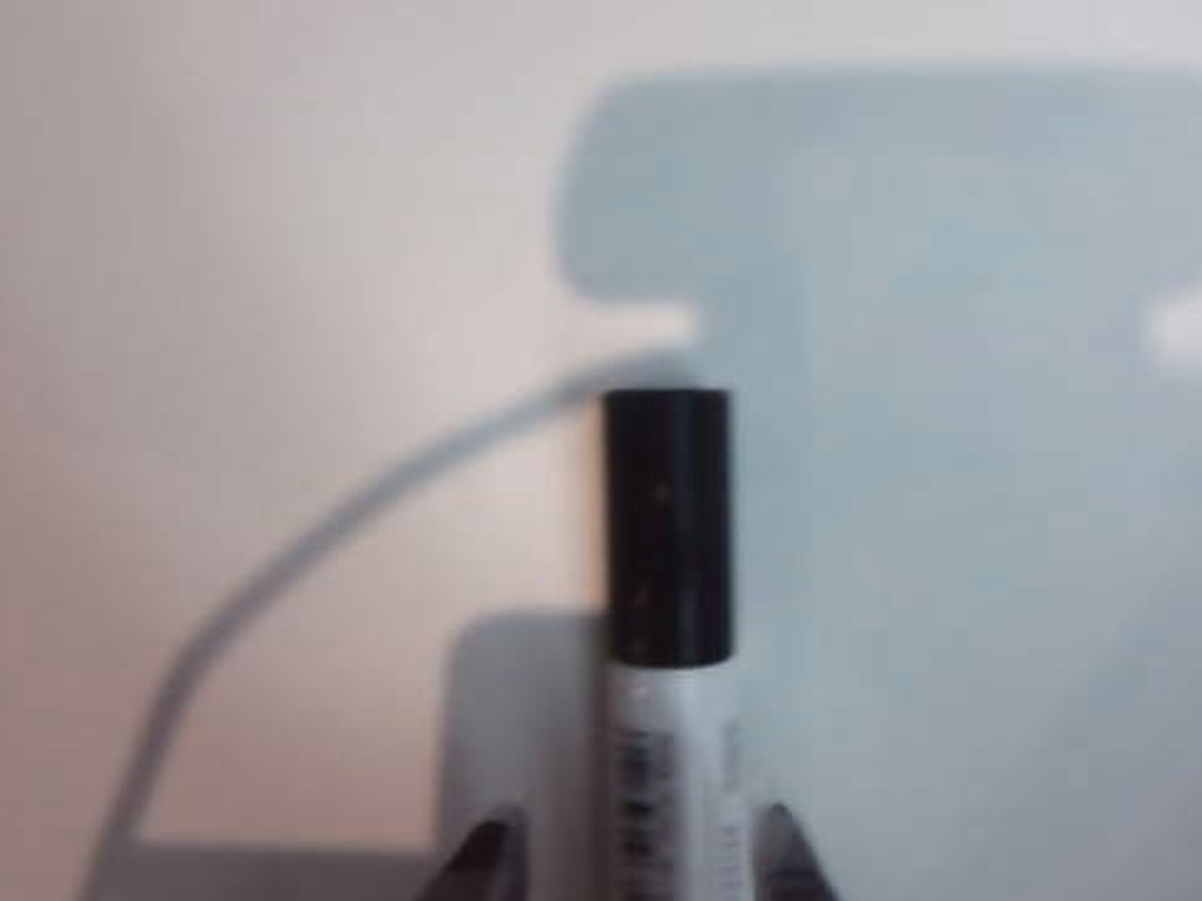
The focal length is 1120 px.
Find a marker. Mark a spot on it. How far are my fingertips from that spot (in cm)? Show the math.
Where the fingertips would meet: at (642, 826), depth ≈ 9.6 cm
Marker: at (665, 618), depth ≈ 12.4 cm
Forward = object depth − fingertip depth = 12.4 − 9.6 = 2.8 cm
Right of the fingertips ≈ 0.0 cm
Down from the fingertips ≈ -1.2 cm
Distance = √(forward² + right² + down²) = √(2.8² + 0.0² + (-1.2)²) = 3.0 cm
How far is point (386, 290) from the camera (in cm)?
13.7
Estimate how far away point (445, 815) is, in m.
0.14
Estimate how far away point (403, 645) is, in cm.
13.7
